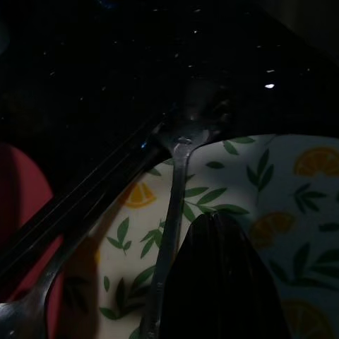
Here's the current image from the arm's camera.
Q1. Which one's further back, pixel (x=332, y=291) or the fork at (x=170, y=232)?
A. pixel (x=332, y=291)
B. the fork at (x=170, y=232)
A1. B

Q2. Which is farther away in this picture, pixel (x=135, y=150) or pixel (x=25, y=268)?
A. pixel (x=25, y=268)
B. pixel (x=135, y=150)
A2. B

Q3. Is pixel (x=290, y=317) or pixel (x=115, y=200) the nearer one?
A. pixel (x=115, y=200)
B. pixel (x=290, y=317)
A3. B

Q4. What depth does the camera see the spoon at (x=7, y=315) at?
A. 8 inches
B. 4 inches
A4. B

